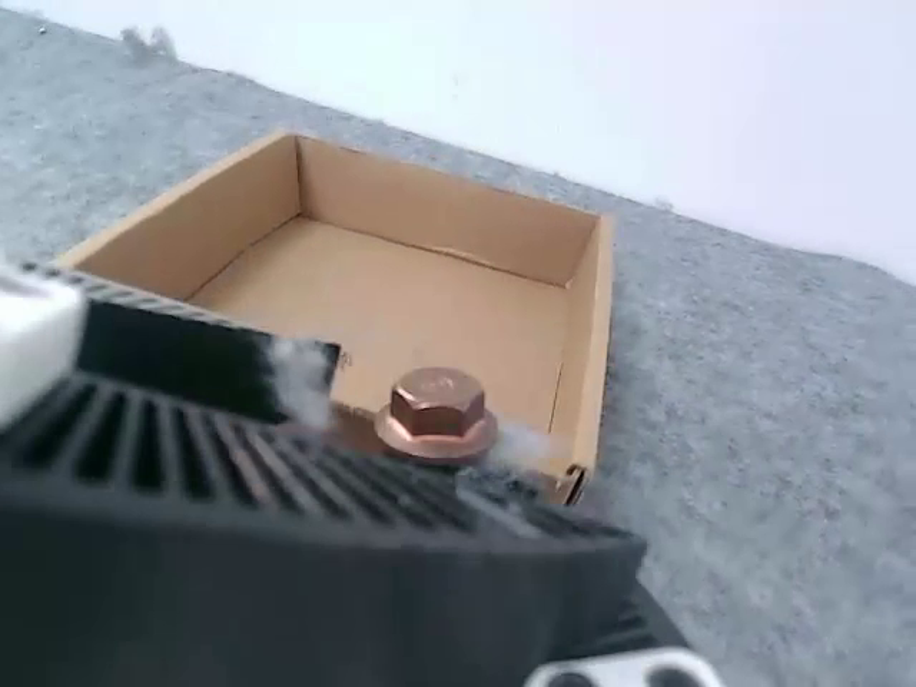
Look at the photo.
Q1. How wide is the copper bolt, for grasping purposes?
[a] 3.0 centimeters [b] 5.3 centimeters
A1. [a]

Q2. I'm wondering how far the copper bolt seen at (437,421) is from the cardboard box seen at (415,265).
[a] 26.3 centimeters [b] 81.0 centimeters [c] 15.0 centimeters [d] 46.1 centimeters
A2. [c]

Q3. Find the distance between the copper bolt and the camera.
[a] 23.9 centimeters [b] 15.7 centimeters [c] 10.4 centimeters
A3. [b]

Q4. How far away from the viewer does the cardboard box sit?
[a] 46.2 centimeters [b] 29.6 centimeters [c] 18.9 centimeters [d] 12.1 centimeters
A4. [b]

